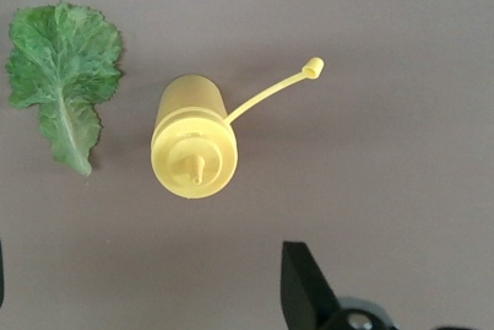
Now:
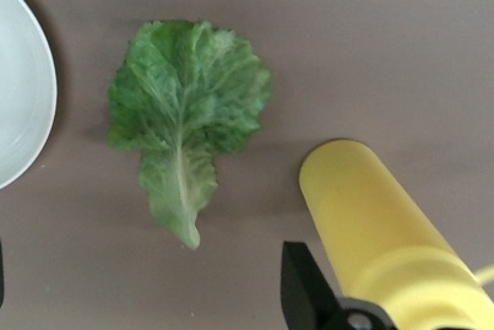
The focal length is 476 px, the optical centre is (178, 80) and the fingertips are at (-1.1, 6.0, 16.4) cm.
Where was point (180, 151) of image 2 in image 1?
[63, 101]
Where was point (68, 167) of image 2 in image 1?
out of view
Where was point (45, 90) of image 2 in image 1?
out of view
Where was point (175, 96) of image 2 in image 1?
[51, 60]
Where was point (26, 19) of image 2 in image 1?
out of view
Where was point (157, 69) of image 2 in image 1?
[33, 41]
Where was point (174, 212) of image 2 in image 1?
[67, 149]
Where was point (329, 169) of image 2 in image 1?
[176, 96]
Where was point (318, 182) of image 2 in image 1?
[169, 106]
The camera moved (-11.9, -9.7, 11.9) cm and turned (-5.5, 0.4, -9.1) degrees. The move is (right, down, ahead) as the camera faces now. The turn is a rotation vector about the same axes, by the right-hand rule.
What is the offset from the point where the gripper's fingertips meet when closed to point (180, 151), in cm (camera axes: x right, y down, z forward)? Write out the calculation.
Match in image 1: (63, 101)
Lens distortion: small
Without the rotation = (63, 101) rotated by (5.5, -0.4, 9.1) degrees = (61, 37)
Shift in x = 61 - 180 = -119 px
Pixels from centre = 61 - 178 = -117 px
Depth = (focal length * move right - pixels from centre * move ahead) / shift = (476 * (-11.9) - (-117) * 11.9) / (-119) = (-5664.4 - (-1392.3)) / (-119) = -4272.1 / (-119) = 35.9 cm
Right of the camera = (x - centre x) * depth / focal length = (180 - 178) * 35.9 / 476 = 0.2 cm
Down from the camera = (y - centre y) * depth / focal length = (151 - 80) * 35.9 / 476 = 5.4 cm
Offset = (right, down, depth) - fingertips = (0.2, 5.4, 35.9) - (-1.1, 6.0, 16.4) = (1.3, -0.6, 19.5) cm
Between the fingers? no
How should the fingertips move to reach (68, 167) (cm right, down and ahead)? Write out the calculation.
Match in image 1: out of view, so can't triangulate
Depth ~ 38.7 cm
Right of the camera = (x - centre x) * depth / focal length = (68 - 178) * 38.7 / 476 = -8.9 cm
Down from the camera = (y - centre y) * depth / focal length = (167 - 80) * 38.7 / 476 = 7.1 cm
Offset = (right, down, depth) - fingertips = (-8.9, 7.1, 38.7) - (-1.1, 6.0, 16.4) = (-7.8, 1.1, 22.3) cm
Between the fingers? no
